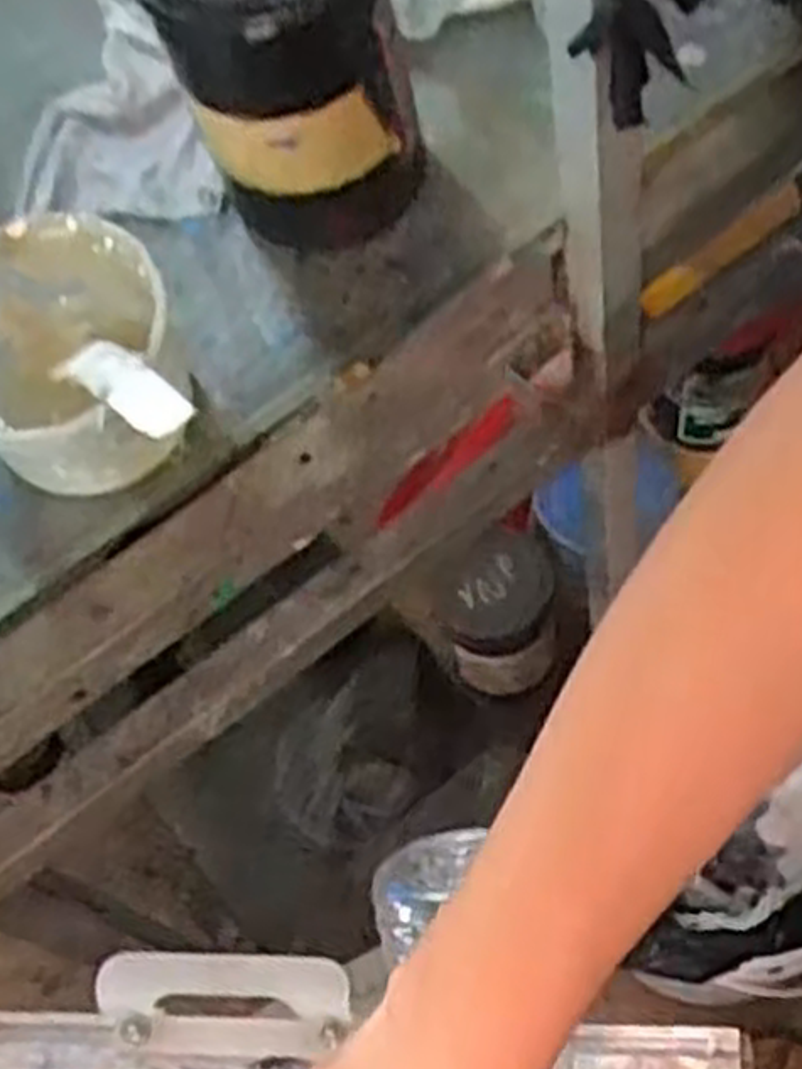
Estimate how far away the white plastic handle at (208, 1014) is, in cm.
60.6
